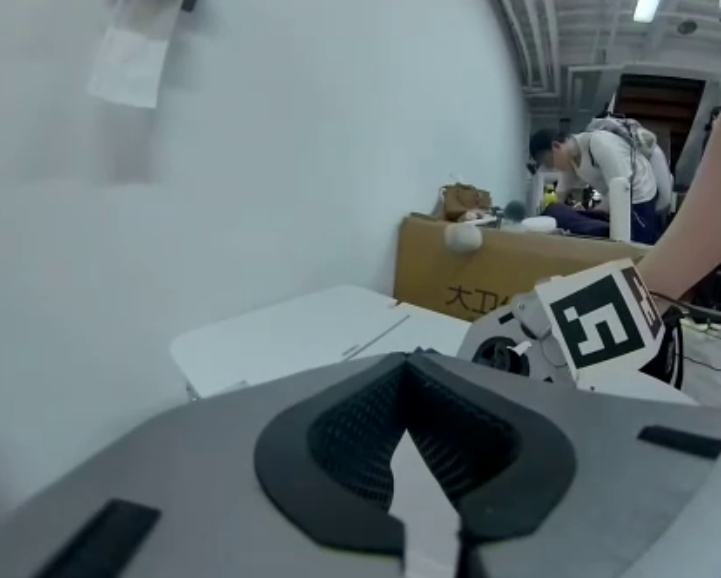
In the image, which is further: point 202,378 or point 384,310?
point 384,310

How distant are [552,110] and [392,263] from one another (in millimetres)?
4533

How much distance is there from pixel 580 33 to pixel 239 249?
435.2 cm

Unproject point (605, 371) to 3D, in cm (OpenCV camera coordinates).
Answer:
(15.2, 6.3, 12.8)

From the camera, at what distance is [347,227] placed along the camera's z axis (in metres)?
0.741

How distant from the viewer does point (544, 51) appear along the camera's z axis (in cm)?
199.2

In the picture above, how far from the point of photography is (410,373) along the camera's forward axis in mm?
103

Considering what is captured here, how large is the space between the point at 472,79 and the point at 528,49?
8.265 ft

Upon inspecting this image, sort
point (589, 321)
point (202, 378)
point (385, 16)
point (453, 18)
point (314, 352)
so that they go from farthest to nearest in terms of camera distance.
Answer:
1. point (453, 18)
2. point (385, 16)
3. point (314, 352)
4. point (202, 378)
5. point (589, 321)

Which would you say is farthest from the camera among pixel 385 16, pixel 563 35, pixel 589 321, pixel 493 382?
pixel 563 35

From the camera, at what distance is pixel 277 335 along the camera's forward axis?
388mm

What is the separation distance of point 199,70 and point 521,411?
23.78 inches

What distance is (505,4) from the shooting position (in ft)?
4.504

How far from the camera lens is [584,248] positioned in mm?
540

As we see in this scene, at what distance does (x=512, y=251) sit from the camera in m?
0.667

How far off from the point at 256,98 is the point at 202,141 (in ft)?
0.487

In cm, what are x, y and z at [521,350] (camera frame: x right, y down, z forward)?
(13.6, 6.0, 20.5)

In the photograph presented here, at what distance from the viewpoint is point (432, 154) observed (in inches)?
38.84

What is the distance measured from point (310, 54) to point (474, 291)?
31.78 inches

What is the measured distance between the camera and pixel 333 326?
43.5 centimetres

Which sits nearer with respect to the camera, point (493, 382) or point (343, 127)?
point (493, 382)

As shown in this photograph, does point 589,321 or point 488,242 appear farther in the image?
point 488,242

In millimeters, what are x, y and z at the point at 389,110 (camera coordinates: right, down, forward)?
(79, -582, 728)
